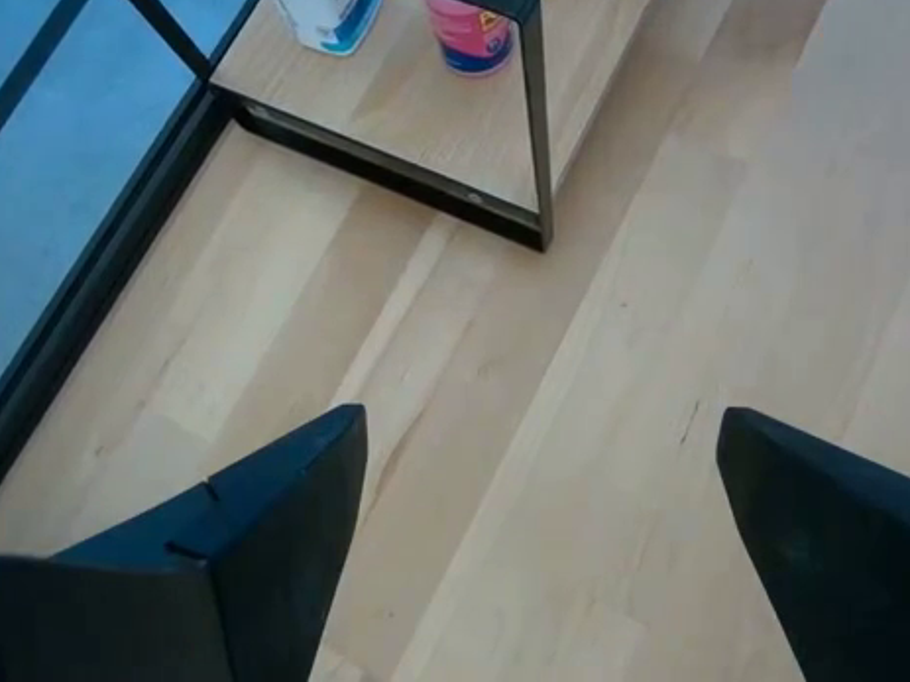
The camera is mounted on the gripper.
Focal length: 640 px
the shelf board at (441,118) distance from fingertips: 245 mm
fingertip advance needed to reach the white bottle at (309,10): 240 mm
in-plane offset from the gripper's centerline to the pink bottle at (470,30): Left: 16 mm and up: 86 mm
wrist frame vert delta from the gripper's centerline to the white bottle at (309,10): Up: 97 mm
the white bottle at (309,10) side relative to gripper (left/right): Left
the pink bottle at (470,30) forward separation from the fingertips along the approach axis: 214 mm
